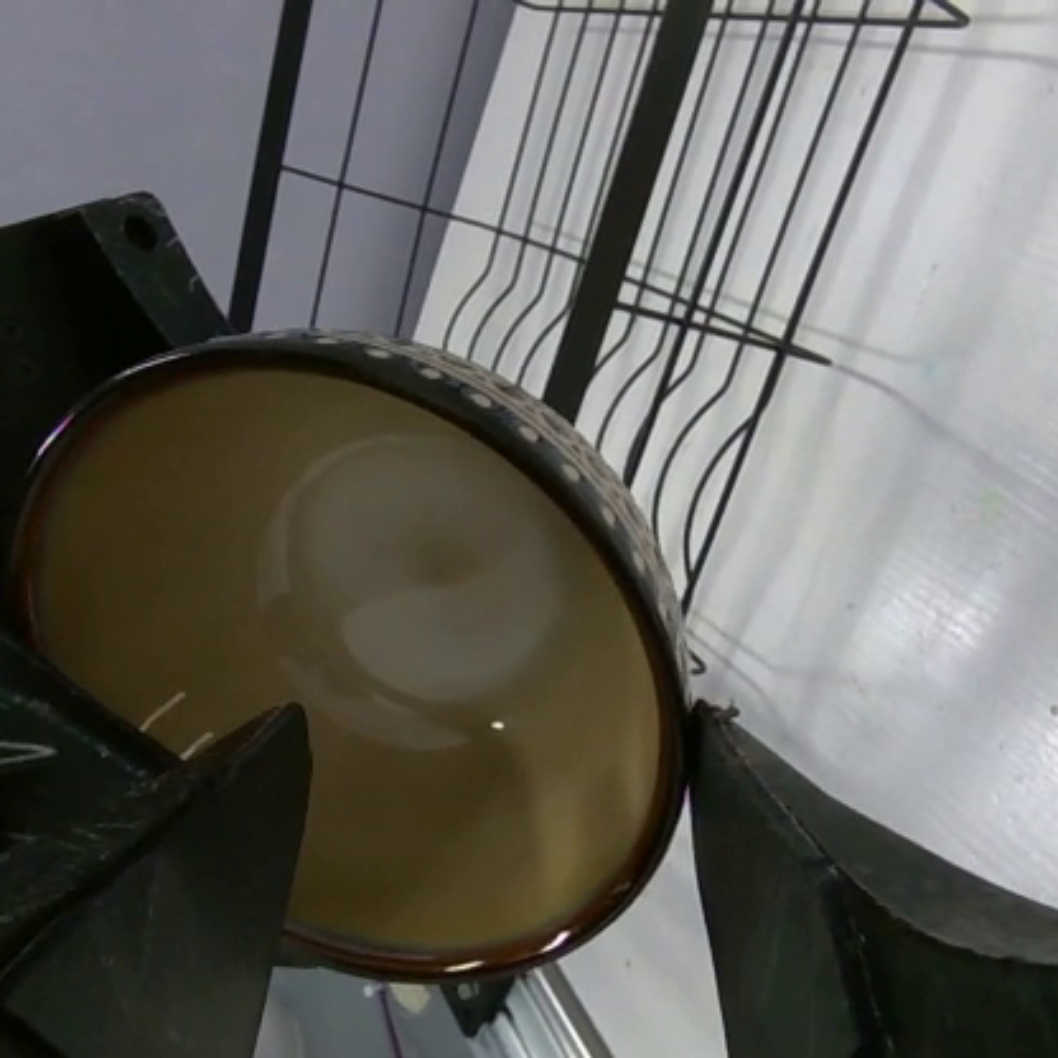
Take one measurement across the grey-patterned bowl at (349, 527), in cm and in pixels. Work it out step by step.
Actual span ≈ 10.2 cm
Opposite edges: (157, 360), (619, 908)
Span in the image = √((619 - 157)² + (908 - 360)²) = 717 px
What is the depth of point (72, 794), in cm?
16.0
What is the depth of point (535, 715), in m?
0.166
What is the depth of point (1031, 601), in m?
0.330
